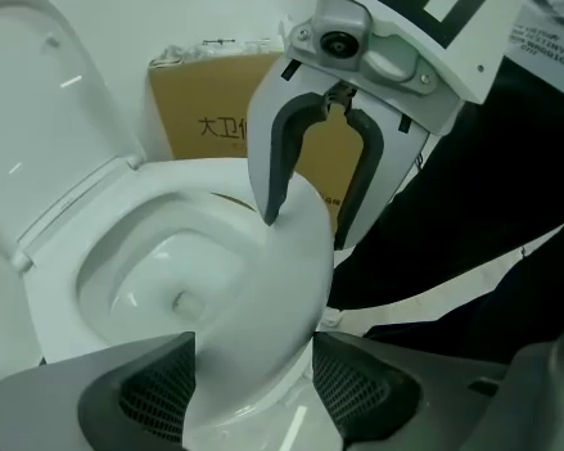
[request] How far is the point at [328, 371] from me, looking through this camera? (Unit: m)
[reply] Approximately 0.074 m
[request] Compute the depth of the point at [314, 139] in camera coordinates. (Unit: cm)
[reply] Approximately 60.1 cm
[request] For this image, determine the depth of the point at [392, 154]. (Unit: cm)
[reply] Approximately 10.4 cm
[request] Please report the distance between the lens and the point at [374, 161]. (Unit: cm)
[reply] Approximately 11.0 cm
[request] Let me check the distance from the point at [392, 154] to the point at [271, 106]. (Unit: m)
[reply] Approximately 0.079 m
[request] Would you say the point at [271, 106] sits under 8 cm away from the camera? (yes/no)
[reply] No
